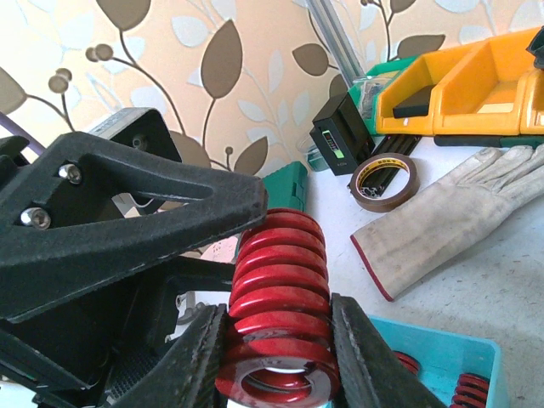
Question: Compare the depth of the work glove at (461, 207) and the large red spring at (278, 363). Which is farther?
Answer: Between the work glove at (461, 207) and the large red spring at (278, 363), the greater distance from the camera belongs to the work glove.

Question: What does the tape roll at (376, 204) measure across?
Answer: Width-wise, the tape roll at (376, 204) comes in at 10.0 centimeters.

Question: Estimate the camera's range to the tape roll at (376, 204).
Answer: The tape roll at (376, 204) appears at a camera distance of 47.6 centimeters.

